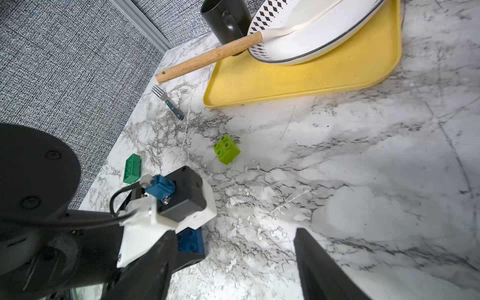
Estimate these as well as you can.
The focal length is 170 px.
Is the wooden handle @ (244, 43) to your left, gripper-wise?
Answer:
no
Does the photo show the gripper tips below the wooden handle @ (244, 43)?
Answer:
yes
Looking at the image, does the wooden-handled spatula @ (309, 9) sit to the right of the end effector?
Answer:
yes
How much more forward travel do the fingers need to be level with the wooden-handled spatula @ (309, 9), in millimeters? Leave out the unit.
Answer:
286
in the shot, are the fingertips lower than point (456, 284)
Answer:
no
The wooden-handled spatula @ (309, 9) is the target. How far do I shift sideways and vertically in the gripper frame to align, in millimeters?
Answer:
right: 124; up: 152
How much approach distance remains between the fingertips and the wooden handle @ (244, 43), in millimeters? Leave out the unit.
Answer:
256
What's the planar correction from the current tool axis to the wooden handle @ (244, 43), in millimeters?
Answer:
right: 14; up: 105
